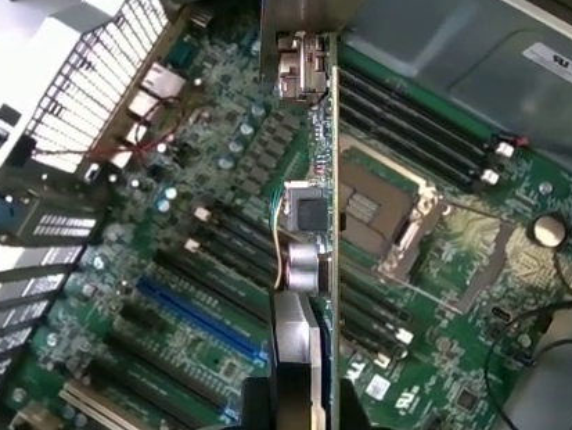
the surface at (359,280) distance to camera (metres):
0.360
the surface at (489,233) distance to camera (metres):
0.365
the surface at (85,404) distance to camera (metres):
0.341
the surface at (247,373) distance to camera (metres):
0.357
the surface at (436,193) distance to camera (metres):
0.364
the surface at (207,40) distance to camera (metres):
0.367
